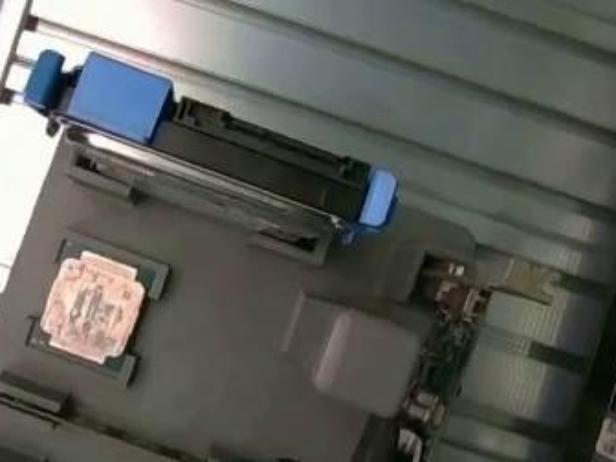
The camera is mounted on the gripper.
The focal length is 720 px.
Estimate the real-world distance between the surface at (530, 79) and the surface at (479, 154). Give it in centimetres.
About 4.9 cm, straight-line.

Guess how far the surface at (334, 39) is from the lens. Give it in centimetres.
Around 38.3 cm.

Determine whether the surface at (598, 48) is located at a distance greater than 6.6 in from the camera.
Yes.

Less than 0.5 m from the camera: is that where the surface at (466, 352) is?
Yes.

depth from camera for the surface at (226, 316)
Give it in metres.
I'd estimate 0.360 m.

